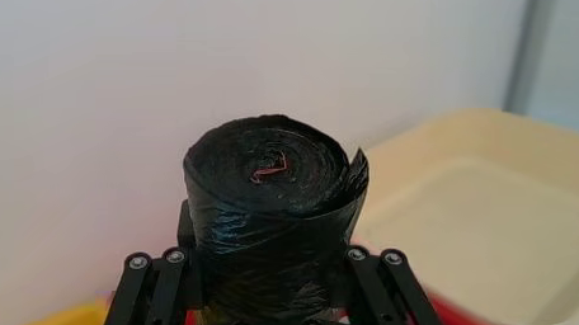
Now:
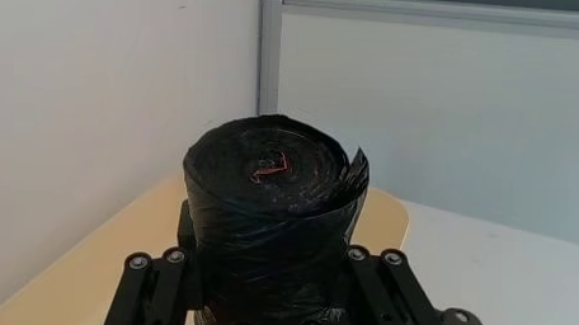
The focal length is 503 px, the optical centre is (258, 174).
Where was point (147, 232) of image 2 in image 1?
[413, 160]
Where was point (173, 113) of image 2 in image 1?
[440, 71]
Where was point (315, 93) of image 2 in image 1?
out of view
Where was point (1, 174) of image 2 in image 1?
[319, 89]
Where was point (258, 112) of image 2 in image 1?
[512, 88]
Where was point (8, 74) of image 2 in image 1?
[339, 12]
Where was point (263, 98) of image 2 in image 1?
[520, 75]
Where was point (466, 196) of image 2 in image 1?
out of view
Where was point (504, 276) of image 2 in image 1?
out of view
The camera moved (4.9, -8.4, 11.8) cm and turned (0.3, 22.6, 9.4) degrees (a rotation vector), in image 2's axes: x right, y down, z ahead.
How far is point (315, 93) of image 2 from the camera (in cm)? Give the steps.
In image 1: out of view, so can't triangulate
Estimated depth: about 81.9 cm
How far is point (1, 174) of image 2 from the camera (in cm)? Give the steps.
In image 1: (319, 89)
Lens distortion: small
Corrected for the turn = (319, 89) rotated by (-0.3, -22.6, -9.4) degrees = (102, 96)
Parallax in x = 102 - 1 = 101 px
Pixels from centre = 102 - 258 = -156 px
Depth = (focal length * move right - pixels from centre * move ahead) / parallax = (503 * 4.9 - (-156) * 11.8) / 101 = (2464.7 - (-1840.8)) / 101 = 4305.5 / 101 = 42.6 cm
